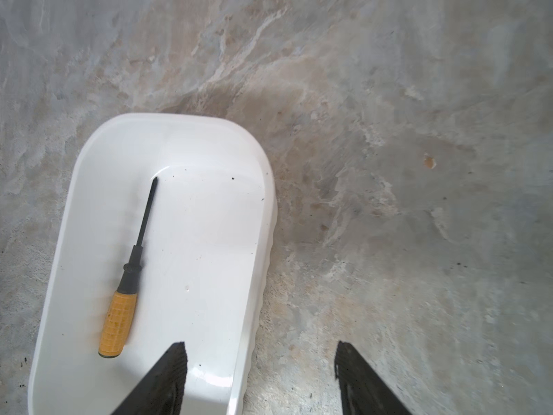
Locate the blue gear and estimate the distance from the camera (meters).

not in view

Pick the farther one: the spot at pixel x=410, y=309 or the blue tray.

blue tray not found

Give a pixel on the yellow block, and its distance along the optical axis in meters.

not in view

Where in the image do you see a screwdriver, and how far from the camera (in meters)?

x=130, y=273, 0.206 m

